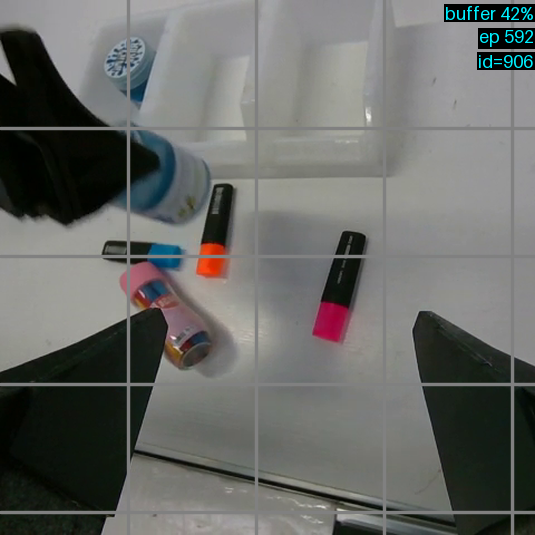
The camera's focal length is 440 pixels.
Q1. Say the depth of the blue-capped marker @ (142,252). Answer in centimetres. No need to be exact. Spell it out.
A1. Forty-eight centimetres.

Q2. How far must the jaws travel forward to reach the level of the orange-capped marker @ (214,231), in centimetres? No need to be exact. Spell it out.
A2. Twenty-four centimetres.

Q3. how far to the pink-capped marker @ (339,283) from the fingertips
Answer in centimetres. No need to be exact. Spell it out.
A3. Twenty-six centimetres.

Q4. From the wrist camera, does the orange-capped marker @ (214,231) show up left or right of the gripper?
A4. Left.

